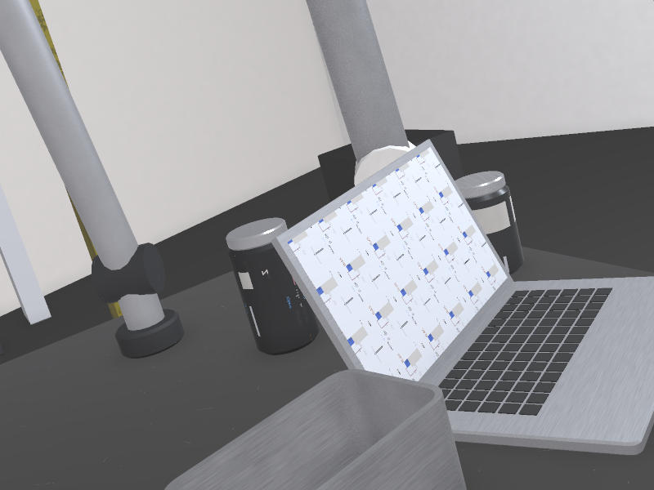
the laptop at [471, 319] z distance from camera: 91 cm
the jar at [270, 289] observed depth: 98 cm
point-to-point distance the laptop at [471, 319]–the surface at [421, 434]: 32 cm
the surface at [397, 308] camera range: 82 cm
